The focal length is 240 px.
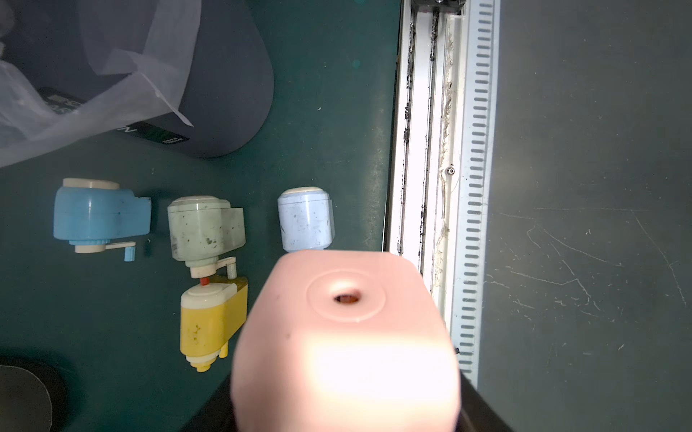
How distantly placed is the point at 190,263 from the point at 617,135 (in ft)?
1.802

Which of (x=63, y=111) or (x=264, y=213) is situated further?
(x=264, y=213)

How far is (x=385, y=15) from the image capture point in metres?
0.334

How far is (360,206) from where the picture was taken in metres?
0.335

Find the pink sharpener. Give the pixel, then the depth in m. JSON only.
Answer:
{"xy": [344, 336], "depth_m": 0.058}

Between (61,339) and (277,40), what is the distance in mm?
506

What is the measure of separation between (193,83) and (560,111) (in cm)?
42.6

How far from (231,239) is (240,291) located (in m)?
0.069

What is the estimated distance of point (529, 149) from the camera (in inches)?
12.66

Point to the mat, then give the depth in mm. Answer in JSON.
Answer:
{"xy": [318, 75], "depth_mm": 337}

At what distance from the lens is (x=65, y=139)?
0.419 ft

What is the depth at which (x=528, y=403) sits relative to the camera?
320mm

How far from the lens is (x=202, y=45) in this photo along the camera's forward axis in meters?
0.172

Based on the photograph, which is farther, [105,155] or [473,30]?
[105,155]

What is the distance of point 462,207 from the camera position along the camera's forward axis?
325 millimetres

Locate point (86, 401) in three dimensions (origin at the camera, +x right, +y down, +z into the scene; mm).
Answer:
(-366, 260, 347)

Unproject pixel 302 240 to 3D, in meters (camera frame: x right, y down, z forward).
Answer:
(-0.041, 0.031, 0.251)

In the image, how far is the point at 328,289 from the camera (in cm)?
7.0
